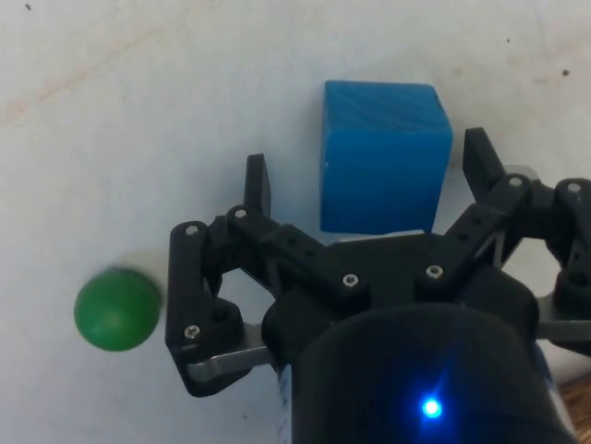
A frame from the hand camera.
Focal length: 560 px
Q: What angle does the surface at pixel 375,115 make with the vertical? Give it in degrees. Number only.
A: 0
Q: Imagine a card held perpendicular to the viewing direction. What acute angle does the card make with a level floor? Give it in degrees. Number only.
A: 34
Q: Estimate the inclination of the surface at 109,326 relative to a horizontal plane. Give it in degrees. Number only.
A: 20
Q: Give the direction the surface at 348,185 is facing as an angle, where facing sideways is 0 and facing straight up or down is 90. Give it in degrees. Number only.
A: 88
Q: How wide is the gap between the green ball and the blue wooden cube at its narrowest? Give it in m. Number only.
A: 0.116
